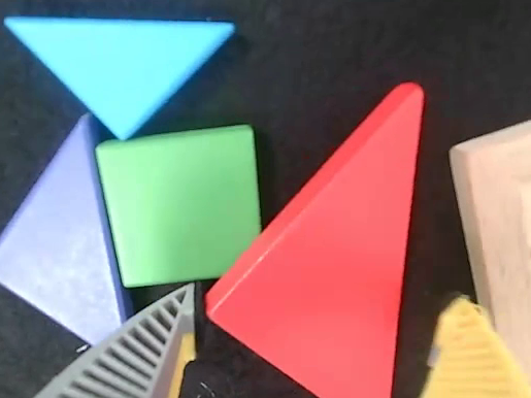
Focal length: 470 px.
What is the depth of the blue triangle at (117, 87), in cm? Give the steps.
Actual span ≈ 2.3 cm
Edges: (116, 136), (119, 20)
Span in pixels = √((119 - 116)² + (136 - 20)²) = 116 px
Depth = focal length × actual span / span in pixels = 470 × 2.3 / 116 = 9.3 cm
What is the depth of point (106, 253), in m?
0.108
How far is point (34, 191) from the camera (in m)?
0.103
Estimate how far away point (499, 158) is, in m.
0.103
